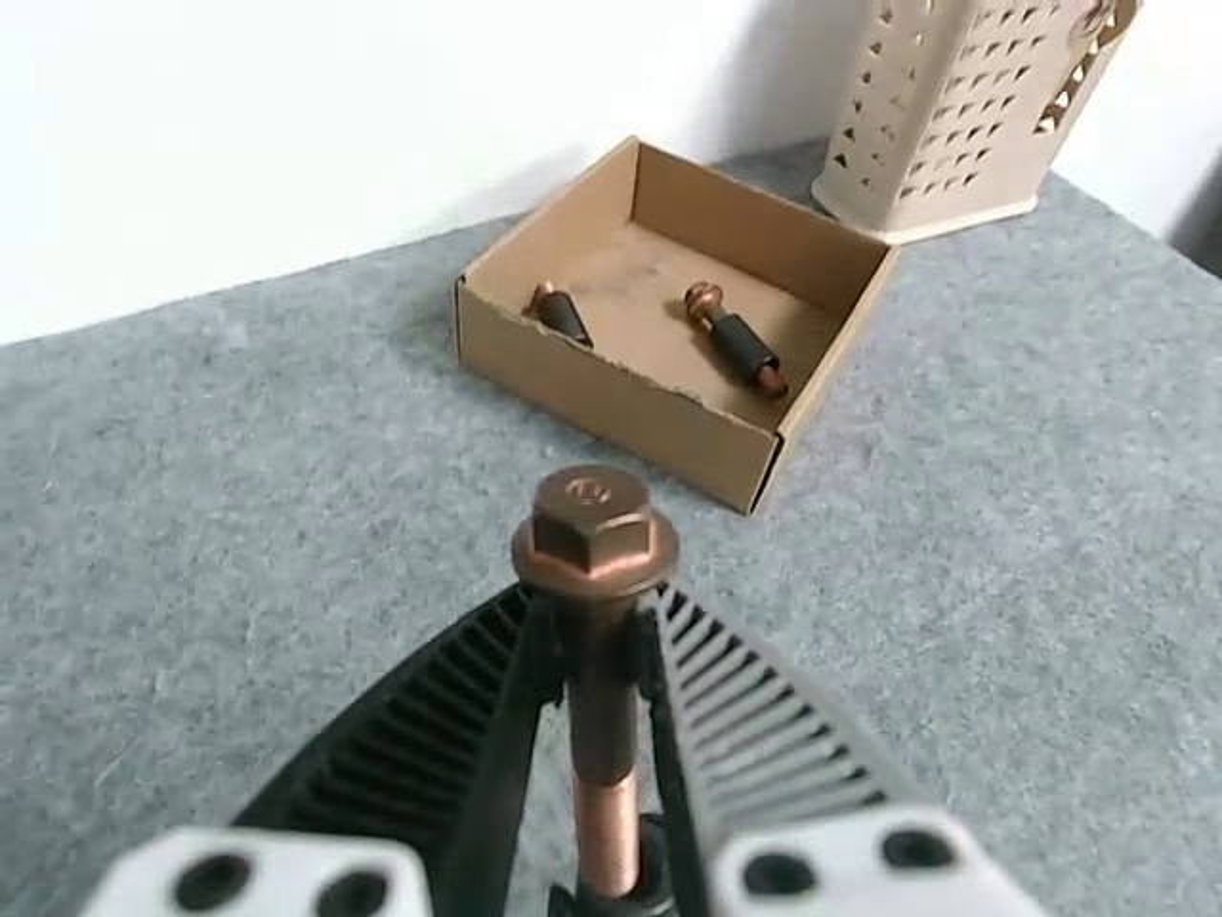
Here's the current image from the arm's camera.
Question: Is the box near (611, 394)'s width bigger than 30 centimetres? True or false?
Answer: false

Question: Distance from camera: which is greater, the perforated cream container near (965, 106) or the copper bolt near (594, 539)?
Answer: perforated cream container

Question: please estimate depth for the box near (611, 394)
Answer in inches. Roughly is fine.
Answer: 14

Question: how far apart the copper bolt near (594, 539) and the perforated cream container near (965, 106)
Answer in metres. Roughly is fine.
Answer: 0.44

